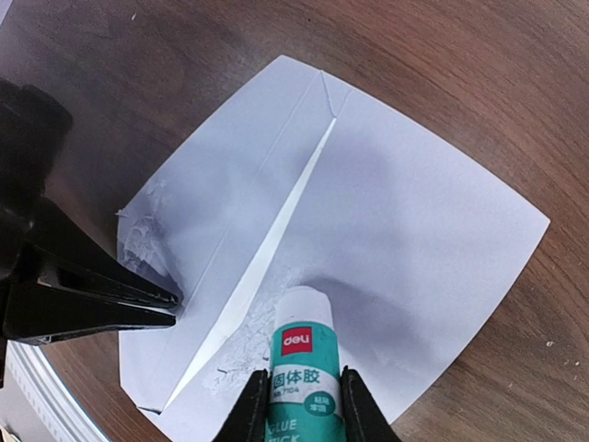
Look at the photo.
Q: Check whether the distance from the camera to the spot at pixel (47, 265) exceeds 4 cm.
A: yes
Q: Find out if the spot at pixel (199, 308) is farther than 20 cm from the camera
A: no
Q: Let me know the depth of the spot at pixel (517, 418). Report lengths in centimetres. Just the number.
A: 10.0
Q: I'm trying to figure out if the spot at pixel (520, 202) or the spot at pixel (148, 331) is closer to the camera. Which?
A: spot at pixel (520, 202)
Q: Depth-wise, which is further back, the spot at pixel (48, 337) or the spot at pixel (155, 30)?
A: spot at pixel (155, 30)
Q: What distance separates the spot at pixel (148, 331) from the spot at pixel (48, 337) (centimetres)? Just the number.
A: 7.1
